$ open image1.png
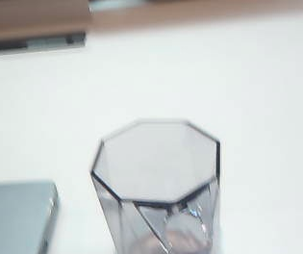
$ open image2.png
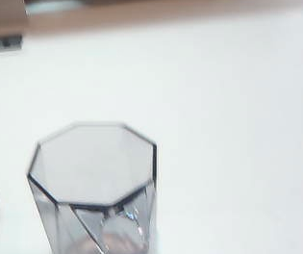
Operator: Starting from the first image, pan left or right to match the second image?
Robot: Right
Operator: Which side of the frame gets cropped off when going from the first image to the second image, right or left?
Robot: Left
